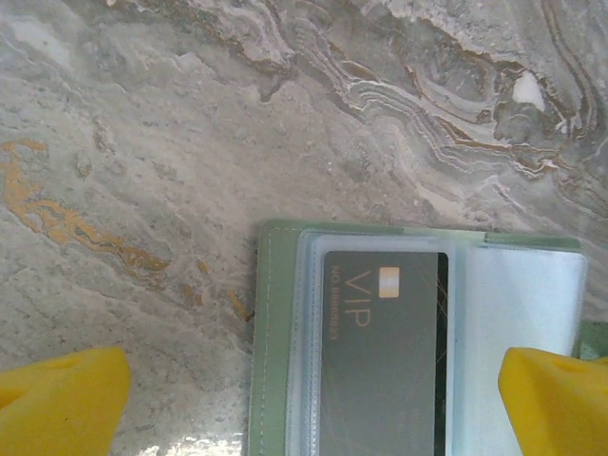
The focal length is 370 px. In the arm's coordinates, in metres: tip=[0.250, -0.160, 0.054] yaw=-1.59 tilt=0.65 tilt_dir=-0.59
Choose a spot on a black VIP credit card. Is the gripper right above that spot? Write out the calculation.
Black VIP credit card: at (385, 298)
Where the gripper would land: (270, 338)
Error right in the picture ≈ 0.043 m
Error up in the picture ≈ 0.013 m
Picture right, in the arm's axes = (cos(yaw), sin(yaw)) = (cos(-1.59), sin(-1.59)) = (-0.019, -1.000)
Picture up, in the arm's axes = (-sin(yaw), cos(yaw)) = (1.000, -0.019)
Move = error right × picture right + error up × picture up = 0.043 × (-0.019, -1.000) + 0.013 × (1.000, -0.019) = (0.012, -0.043) m
Goal = tip + move = (0.250, -0.160) + (0.012, -0.043) = (0.262, -0.203) m
Distance to move = √(0.012² + (-0.043)²) = 0.045 m
Lined up (within 0.02 m)? 0.045 ≥ 0.02, so no
